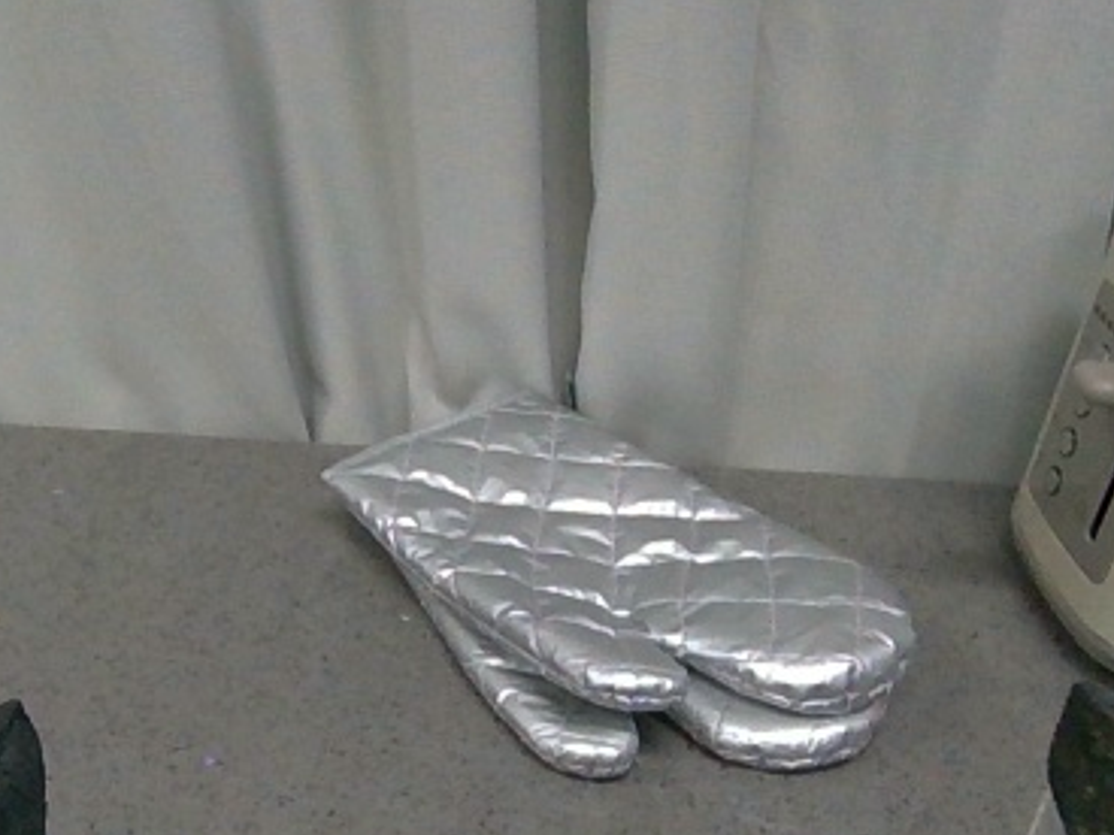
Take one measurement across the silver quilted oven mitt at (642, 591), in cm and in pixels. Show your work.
Real span ≈ 26.9 cm
Opposite edges: (375, 449), (875, 715)
Span in pixels = √((875 - 375)² + (715 - 449)²) = 566 px
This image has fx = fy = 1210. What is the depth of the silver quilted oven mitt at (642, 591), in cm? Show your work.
Distance from the camera = focal length × real span / span in pixels = 1210 × 26.9 / 566 = 57.5 cm
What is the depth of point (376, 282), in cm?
65.9
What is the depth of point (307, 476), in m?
0.68
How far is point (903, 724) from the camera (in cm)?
51.9
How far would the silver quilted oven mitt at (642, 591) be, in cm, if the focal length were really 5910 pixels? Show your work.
Distance from the camera = focal length × real span / span in pixels = 5910 × 26.9 / 566 = 280.9 cm
